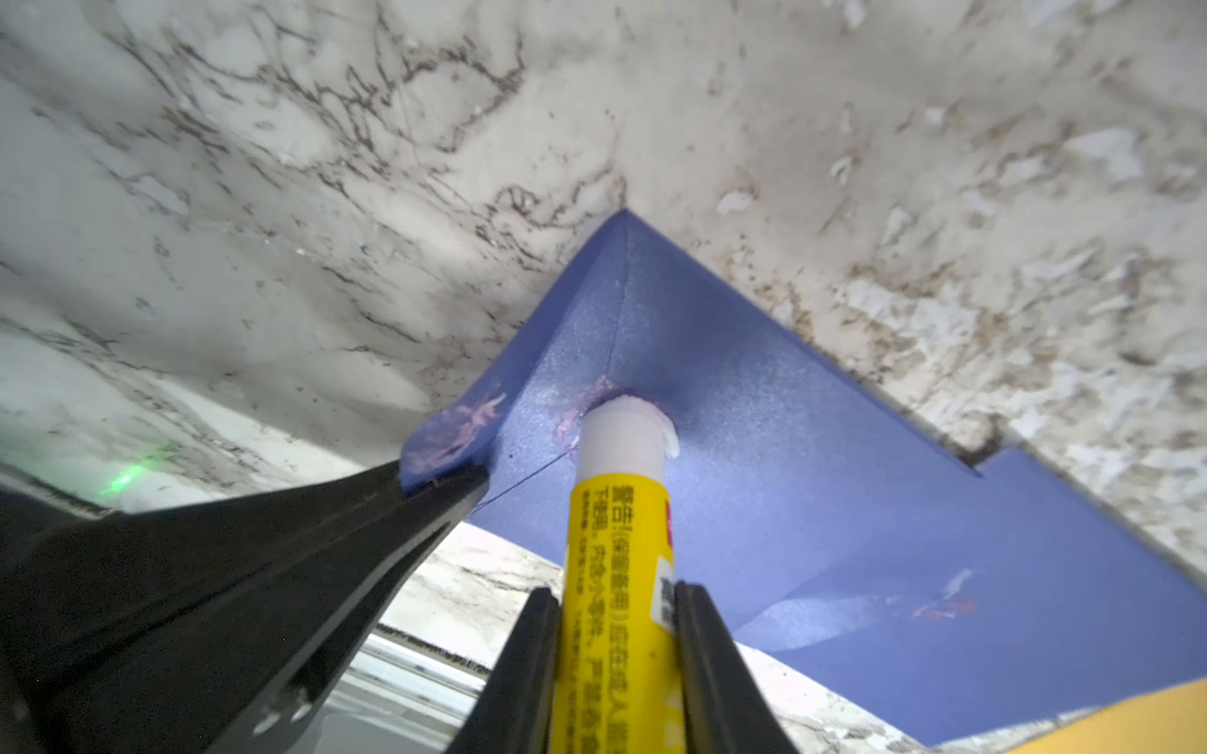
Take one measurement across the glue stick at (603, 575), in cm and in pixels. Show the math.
Real size ≈ 1.9 cm
Opposite edges: (565, 575), (674, 575)
Size in pixels = 674 − 565 = 109 px
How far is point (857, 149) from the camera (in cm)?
8.3
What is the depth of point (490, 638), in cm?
19.5
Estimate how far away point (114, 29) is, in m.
0.09
